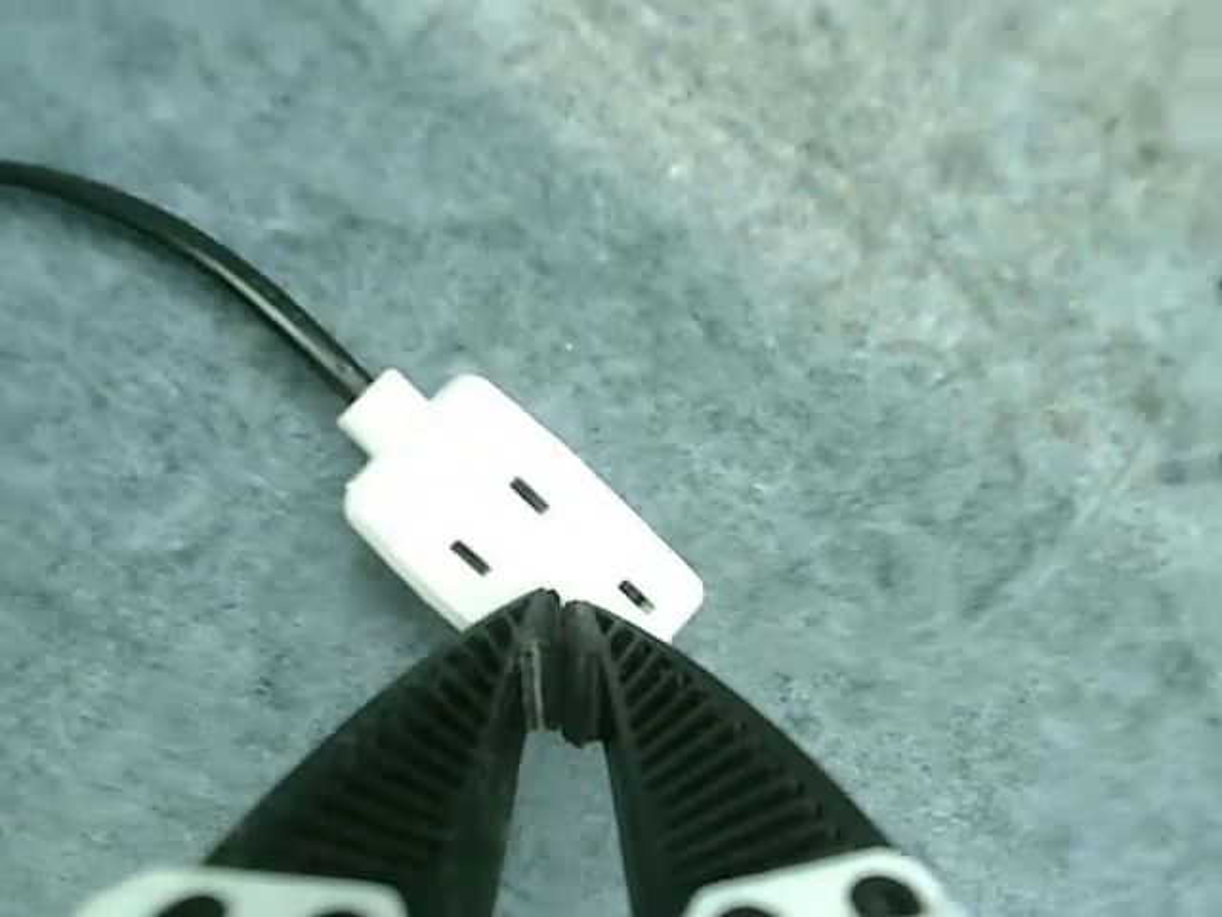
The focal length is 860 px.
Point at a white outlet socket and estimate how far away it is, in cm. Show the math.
Pixel: (497, 501)
Edge pixels: (429, 605), (576, 457)
Size in pixels = sqrt((576 - 429)**2 + (605 - 457)**2) = 209 px
Actual size ~ 3.1 cm
Depth = focal length * actual size / size in pixels = 860 * 3.1 / 209 = 12.8 cm
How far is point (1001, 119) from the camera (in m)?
0.121
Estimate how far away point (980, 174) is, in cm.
12.3
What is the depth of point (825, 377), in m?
0.134
